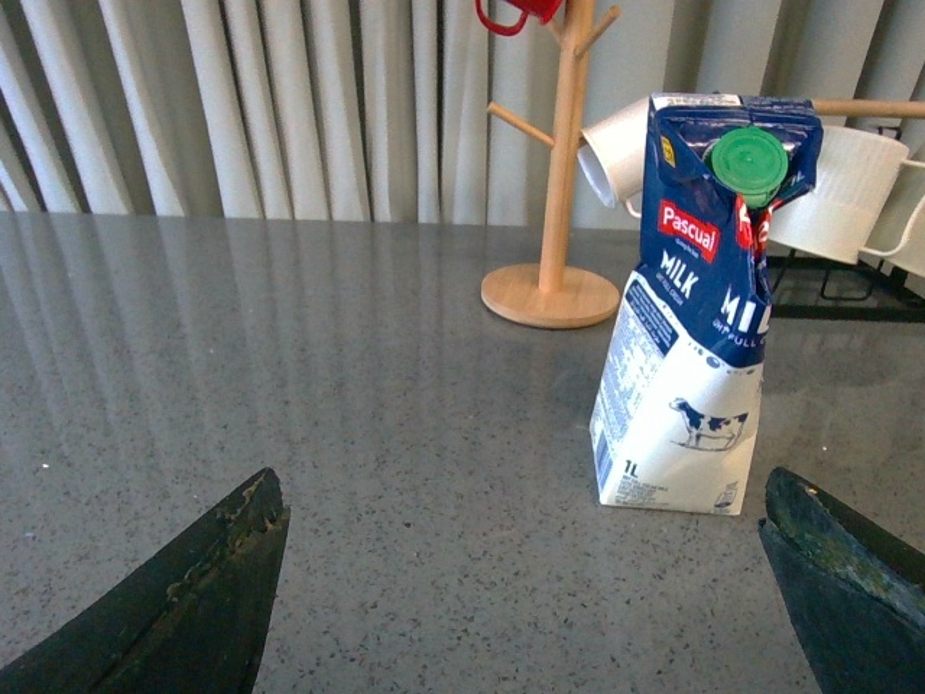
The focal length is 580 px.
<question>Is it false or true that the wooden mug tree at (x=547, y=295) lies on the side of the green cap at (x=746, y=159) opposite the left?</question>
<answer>False.</answer>
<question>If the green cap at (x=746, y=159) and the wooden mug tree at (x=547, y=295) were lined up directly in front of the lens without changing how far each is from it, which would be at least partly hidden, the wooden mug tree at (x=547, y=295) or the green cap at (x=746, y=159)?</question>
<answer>The wooden mug tree.</answer>
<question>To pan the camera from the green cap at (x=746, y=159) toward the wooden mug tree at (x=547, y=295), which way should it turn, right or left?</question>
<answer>Left.</answer>
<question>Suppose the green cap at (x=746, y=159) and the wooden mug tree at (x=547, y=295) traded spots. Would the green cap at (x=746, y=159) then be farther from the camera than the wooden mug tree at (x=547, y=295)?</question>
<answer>Yes.</answer>
